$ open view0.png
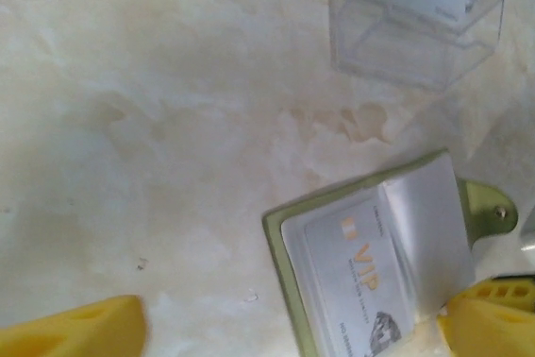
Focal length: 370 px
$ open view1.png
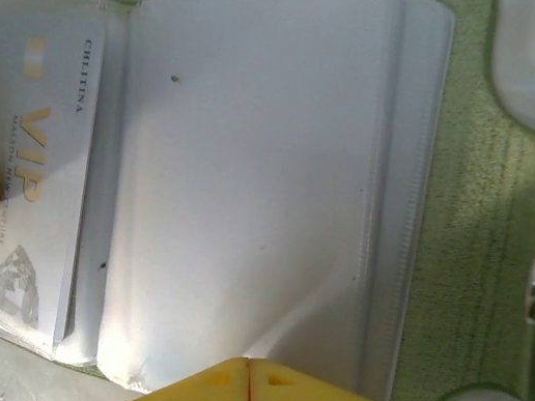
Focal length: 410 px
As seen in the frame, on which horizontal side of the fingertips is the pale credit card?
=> Left
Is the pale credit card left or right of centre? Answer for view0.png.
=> Right
